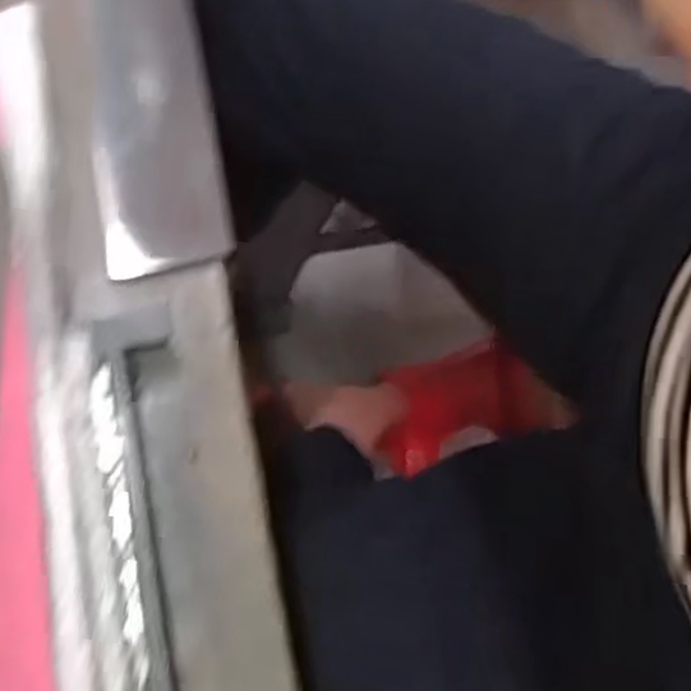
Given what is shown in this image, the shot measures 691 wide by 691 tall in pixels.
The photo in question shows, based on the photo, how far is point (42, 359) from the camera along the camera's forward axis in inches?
13.69

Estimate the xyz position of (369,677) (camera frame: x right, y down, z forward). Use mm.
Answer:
(11, 184, 564)

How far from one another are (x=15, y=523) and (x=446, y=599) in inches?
10.94

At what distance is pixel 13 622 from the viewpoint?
1.078 ft

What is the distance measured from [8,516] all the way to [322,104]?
13.11 inches

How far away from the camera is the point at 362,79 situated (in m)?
0.572

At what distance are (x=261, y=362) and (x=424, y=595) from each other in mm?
533

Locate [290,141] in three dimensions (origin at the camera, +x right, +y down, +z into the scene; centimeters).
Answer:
(-3.4, -12.7, 57.6)

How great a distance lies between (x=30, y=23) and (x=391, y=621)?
37.2 cm

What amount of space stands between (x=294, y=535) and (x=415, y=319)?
56.6cm

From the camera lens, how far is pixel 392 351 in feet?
3.580

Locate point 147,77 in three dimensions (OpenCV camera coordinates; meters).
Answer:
(-0.083, -0.113, 0.384)

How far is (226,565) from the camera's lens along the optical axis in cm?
35.1

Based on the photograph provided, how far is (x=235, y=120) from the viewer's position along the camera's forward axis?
1.854 ft

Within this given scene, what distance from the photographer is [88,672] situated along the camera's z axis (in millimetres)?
324

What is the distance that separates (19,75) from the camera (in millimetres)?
377

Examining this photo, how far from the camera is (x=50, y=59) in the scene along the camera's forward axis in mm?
382

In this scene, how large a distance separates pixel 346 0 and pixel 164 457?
327mm
